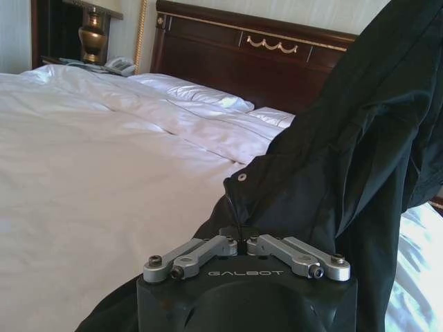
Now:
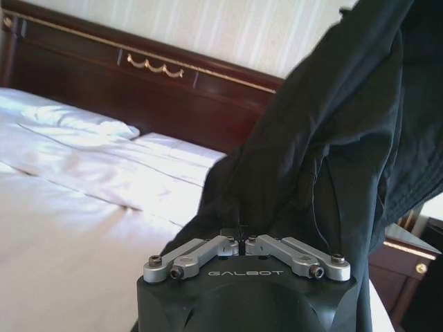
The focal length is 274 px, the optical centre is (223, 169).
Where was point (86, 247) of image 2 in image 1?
[205, 180]
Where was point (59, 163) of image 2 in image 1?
[191, 127]
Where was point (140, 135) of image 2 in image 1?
[254, 109]
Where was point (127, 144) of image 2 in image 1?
[241, 116]
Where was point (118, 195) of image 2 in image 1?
[230, 152]
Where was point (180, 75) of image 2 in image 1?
[294, 50]
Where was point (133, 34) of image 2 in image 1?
[253, 17]
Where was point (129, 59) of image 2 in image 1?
[248, 40]
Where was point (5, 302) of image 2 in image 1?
[163, 196]
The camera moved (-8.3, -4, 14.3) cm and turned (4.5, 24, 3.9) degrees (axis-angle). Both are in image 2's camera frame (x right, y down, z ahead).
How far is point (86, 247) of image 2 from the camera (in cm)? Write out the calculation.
In image 1: (205, 180)
Lens distortion: small
Corrected for the turn = (205, 180) rotated by (-4.5, -24, -3.9) degrees = (80, 210)
Shift in y = 210 - 247 = -37 px
Pixels from centre = 210 - 169 = 41 px
Depth = (focal length * move down - pixels from centre * move ahead) / shift = (274 * (-4) - 41 * 14.3) / (-37) = (-1096 - 586.3) / (-37) = -1682.3 / (-37) = 45.5 cm
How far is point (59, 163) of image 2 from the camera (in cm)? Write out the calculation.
In image 1: (191, 127)
Lens distortion: small
Corrected for the turn = (191, 127) rotated by (-4.5, -24, -3.9) degrees = (59, 151)
Shift in y = 151 - 163 = -12 px
Pixels from centre = 151 - 169 = -18 px
Depth = (focal length * move down - pixels from centre * move ahead) / shift = (274 * (-4) - (-18) * 14.3) / (-12) = (-1096 - (-257.4)) / (-12) = -838.6 / (-12) = 69.9 cm
